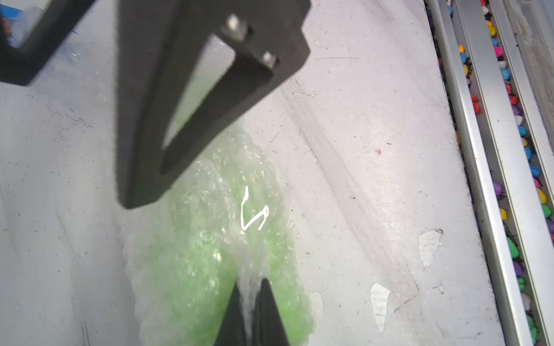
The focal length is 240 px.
additional distance the point at x=490, y=33 beyond the point at x=528, y=209: 1.4 in.
the point at x=65, y=326 depth (from camera): 7.5 in.
distance between the point at x=76, y=152 and the point at x=528, y=209: 16.0 in.
the point at x=490, y=33 → the point at x=456, y=167 length: 5.4 in.
greater camera distance (the point at x=486, y=333, the point at x=76, y=152): The point at x=76, y=152.
dist the point at x=48, y=149 to the point at x=486, y=333: 16.2 in.
range to the point at x=456, y=167: 8.3 in.
